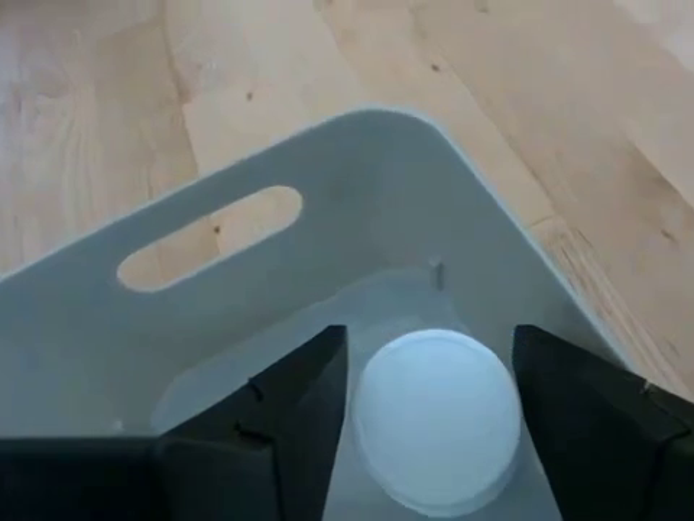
Do you need to move left to be aligned with the basket at 94,333? Answer yes or no.
=> Yes
fingers to the white pill bottle at 435,421 how far
Report lengths in mm.
=> 24
What's the depth of the round cap at 435,379 in this frame? Report lengths in mm.
=> 91
Range to the basket at 94,333? Report lengths in mm.
=> 141
